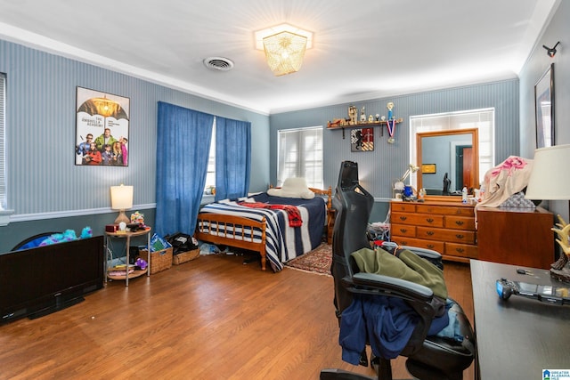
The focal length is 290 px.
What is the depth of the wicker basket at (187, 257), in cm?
391.4
